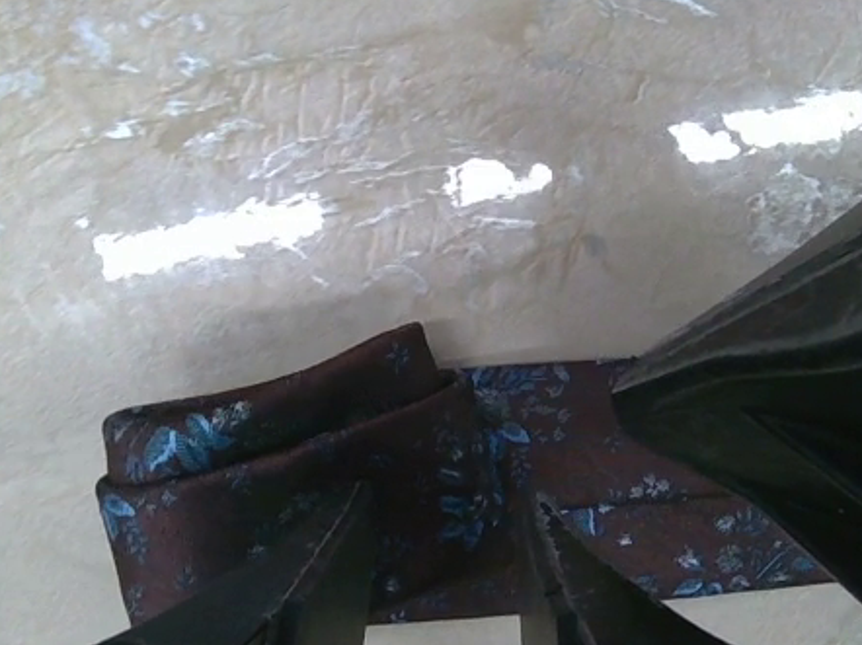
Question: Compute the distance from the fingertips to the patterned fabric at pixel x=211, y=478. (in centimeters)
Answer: The separation between the fingertips and the patterned fabric measures 4.3 cm.

